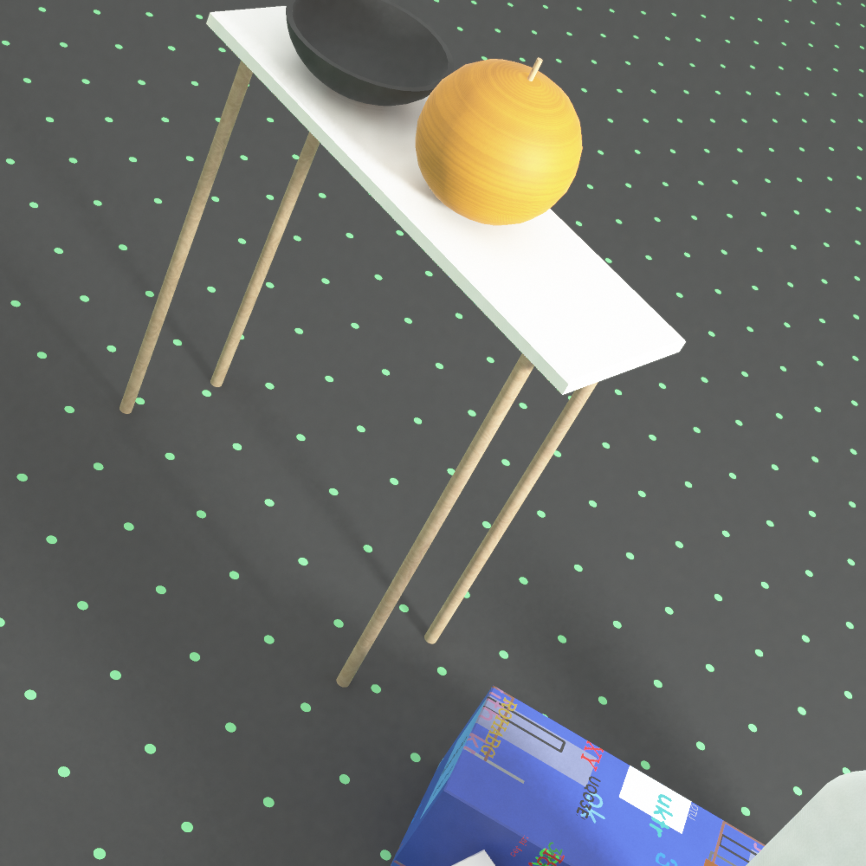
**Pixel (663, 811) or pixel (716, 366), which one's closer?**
pixel (663, 811)

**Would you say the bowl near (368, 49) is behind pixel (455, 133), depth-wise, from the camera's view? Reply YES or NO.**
YES

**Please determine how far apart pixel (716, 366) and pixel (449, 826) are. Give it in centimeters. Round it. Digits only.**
54

